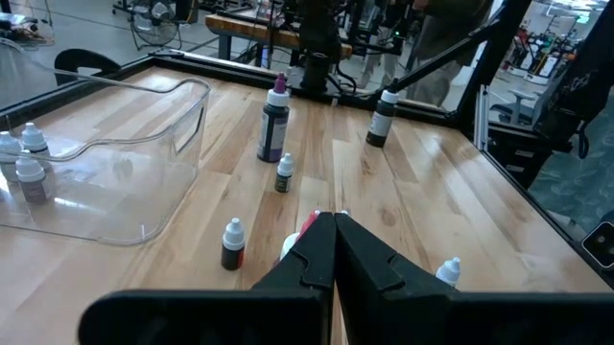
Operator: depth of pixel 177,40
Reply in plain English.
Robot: About 377.9 cm.
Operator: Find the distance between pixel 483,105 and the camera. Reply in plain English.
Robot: About 68.0 cm from the camera.
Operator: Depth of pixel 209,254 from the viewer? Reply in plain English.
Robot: 27.2 cm or so.
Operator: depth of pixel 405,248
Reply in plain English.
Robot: 33.2 cm or so.
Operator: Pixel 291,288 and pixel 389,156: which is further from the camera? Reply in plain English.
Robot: Pixel 389,156 is farther.
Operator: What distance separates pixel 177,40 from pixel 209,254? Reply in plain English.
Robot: That's roughly 419.8 cm.
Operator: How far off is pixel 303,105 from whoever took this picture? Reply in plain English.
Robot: Maybe 66.8 cm.
